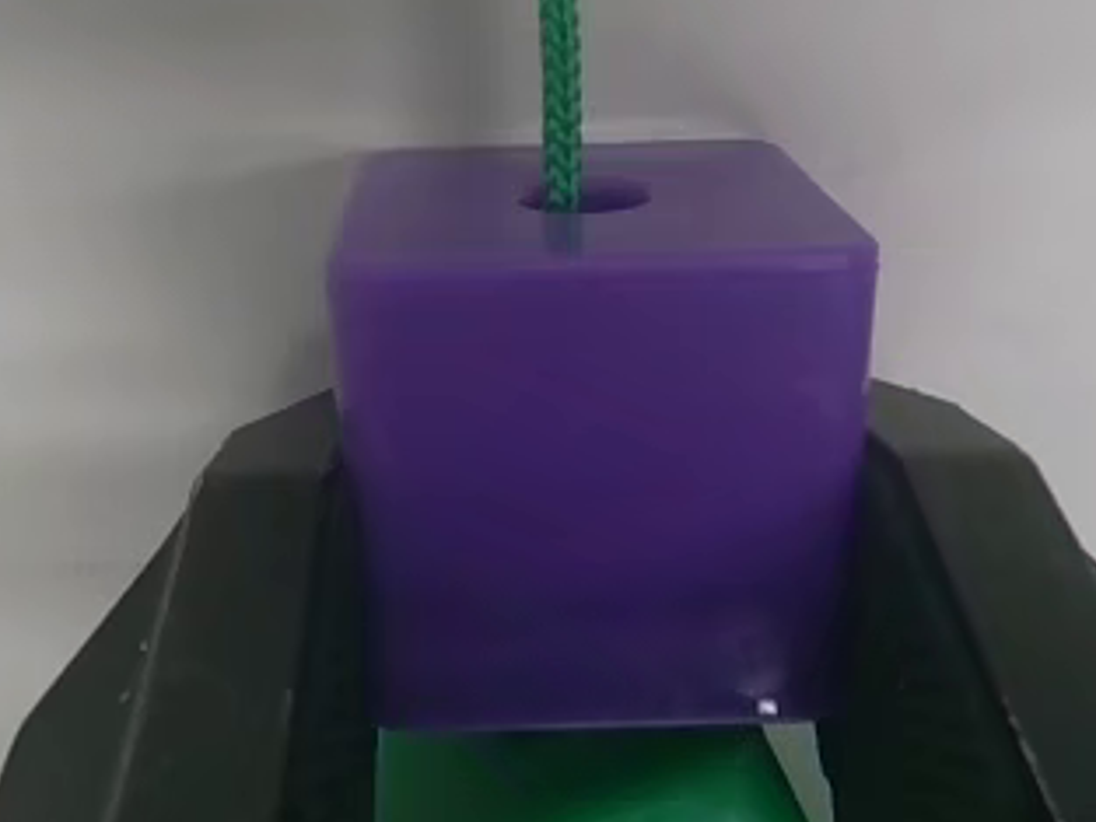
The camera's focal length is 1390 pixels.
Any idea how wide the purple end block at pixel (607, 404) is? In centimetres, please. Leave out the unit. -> 2.8
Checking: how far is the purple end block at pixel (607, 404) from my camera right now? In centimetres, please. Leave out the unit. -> 7.4
